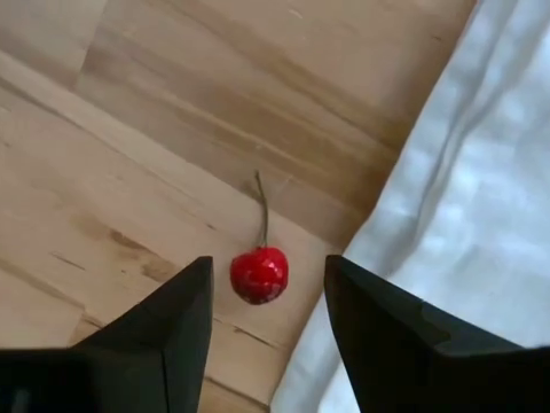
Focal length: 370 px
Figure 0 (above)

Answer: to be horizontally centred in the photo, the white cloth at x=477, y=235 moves left.
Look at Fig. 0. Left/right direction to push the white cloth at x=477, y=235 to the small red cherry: left.
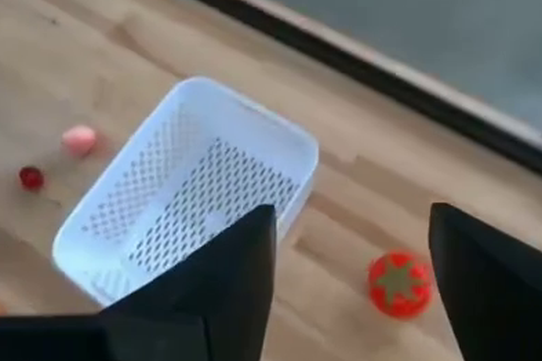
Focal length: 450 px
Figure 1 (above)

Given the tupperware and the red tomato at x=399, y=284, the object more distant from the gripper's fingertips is the tupperware.
